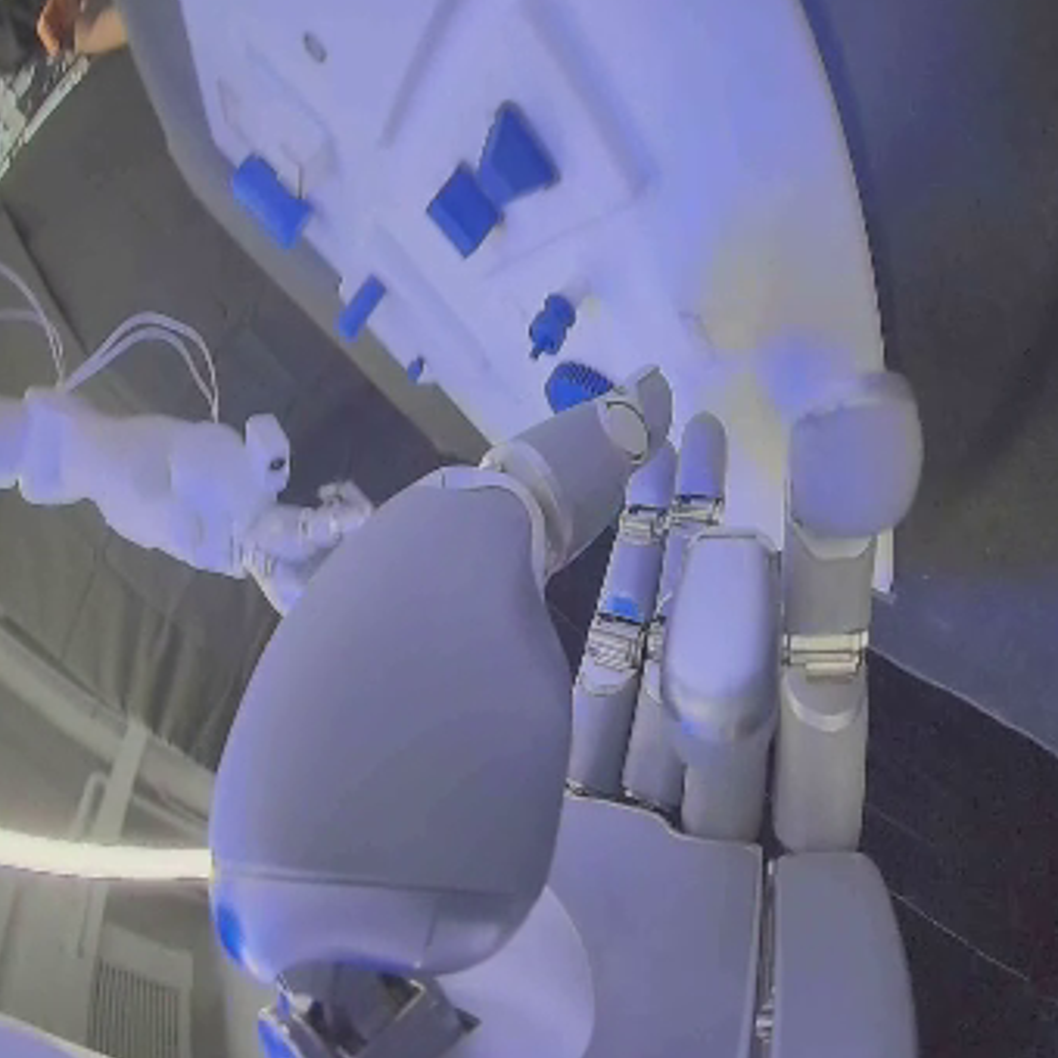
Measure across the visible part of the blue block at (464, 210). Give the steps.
True span ≈ 2.0 cm
Edges: (446, 187), (485, 236)
Span in the image = √((485 − 446)² + (236 − 187)²) = 63 px
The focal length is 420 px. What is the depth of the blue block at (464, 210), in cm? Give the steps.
Distance from the camera = focal length × true span / span in the image = 420 × 2.0 / 63 = 13.3 cm
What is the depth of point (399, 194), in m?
0.171
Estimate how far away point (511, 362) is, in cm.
24.3
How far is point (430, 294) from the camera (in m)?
0.234
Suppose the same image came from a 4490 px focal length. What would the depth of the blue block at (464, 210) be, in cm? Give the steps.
Distance from the camera = focal length × true span / span in the image = 4490 × 2.0 / 63 = 142.5 cm
